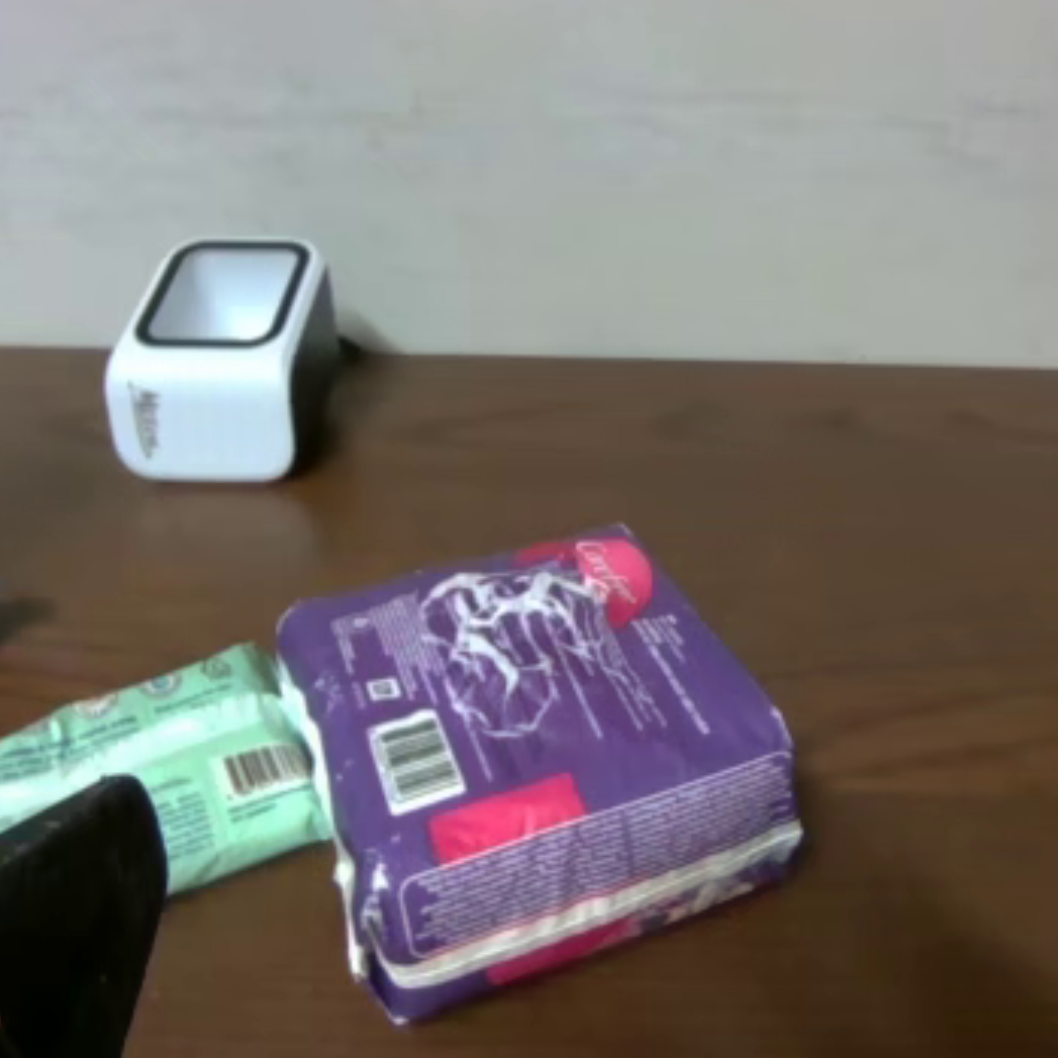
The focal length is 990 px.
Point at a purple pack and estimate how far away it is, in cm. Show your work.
Location: (553, 756)
Endpoints: (334, 817), (772, 707)
Apparent size = sqrt((772 - 334)^2 + (817 - 707)^2) = 452 px
Real size ≈ 11.3 cm
Distance = focal length * real size / apparent size = 990 * 11.3 / 452 = 24.8 cm
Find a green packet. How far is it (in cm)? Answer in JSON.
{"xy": [198, 729], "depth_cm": 28.5}
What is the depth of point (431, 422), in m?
0.532
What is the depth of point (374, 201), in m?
0.555
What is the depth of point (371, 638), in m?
0.279
